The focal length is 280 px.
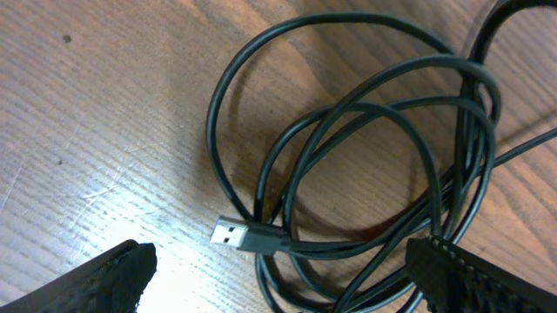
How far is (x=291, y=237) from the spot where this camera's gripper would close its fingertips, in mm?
57

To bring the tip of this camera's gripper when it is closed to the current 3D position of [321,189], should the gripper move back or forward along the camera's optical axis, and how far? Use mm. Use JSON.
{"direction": "forward", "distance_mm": 61}

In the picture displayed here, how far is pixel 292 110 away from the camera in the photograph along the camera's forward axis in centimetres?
15.1

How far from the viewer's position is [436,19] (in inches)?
6.36

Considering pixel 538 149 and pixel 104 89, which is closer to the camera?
pixel 104 89

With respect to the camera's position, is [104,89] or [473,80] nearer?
[104,89]

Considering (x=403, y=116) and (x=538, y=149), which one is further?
(x=538, y=149)

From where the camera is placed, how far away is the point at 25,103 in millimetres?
131

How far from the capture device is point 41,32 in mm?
130

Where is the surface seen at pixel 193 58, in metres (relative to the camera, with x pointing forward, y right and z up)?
(0.141, -0.044, 0.049)

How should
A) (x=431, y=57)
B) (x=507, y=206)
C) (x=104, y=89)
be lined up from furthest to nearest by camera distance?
(x=507, y=206) → (x=431, y=57) → (x=104, y=89)

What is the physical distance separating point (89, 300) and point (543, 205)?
244 millimetres

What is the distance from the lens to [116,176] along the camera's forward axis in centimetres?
13.9

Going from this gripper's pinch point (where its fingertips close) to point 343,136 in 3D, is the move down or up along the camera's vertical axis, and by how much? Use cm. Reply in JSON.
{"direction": "up", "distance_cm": 4.5}

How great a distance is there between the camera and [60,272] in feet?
0.451

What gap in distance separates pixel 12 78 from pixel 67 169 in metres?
0.048

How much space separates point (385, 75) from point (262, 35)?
0.226ft

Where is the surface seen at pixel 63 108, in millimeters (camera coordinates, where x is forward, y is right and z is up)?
(133, -103, 23)

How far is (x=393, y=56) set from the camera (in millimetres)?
158

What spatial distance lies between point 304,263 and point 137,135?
0.364ft

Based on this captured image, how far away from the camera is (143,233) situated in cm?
14.2

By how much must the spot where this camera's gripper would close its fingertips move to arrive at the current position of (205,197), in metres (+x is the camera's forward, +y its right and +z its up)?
(0.051, -0.038, 0.013)

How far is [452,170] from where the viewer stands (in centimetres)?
16.4

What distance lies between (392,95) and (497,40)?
77mm

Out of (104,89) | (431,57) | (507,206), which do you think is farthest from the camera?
(507,206)

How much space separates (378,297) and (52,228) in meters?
0.176

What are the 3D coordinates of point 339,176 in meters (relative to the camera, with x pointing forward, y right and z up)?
(0.157, 0.033, -0.011)
